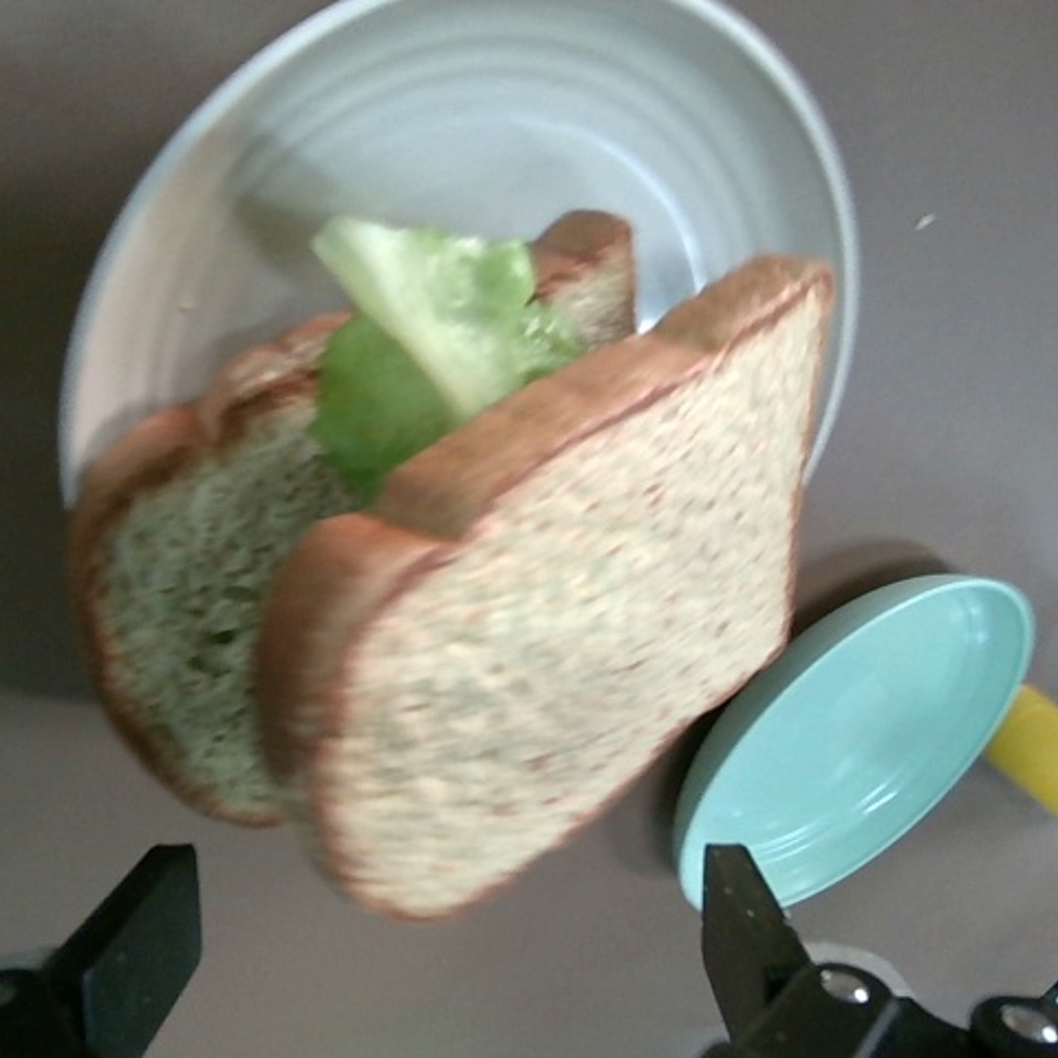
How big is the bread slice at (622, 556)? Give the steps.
Real size: about 11.0 cm
Opposite edges: (287, 790), (813, 423)
Size in pixels = sqrt((813 - 287)^2 + (790 - 423)^2) = 641 px
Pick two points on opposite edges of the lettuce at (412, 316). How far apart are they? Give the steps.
Real size: about 4.4 cm
Opposite edges: (320, 381), (519, 242)
Size in pixels = sqrt((519 - 320)^2 + (381 - 242)^2) = 243 px
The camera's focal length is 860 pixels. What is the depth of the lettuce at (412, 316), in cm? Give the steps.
Depth = focal length * real size / size in pixels = 860 * 4.4 / 243 = 15.6 cm
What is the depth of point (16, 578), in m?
0.194
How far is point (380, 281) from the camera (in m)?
0.140
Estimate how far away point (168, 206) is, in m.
0.150
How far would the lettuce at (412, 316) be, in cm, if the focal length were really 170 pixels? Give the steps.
Depth = focal length * real size / size in pixels = 170 * 4.4 / 243 = 3.1 cm
